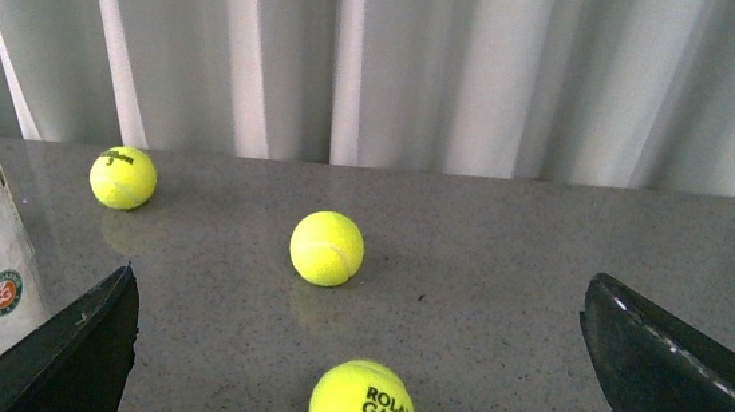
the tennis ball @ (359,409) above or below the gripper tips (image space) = below
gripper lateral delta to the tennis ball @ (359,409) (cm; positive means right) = +2.1
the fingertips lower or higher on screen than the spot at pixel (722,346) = higher
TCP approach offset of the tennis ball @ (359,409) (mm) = 120
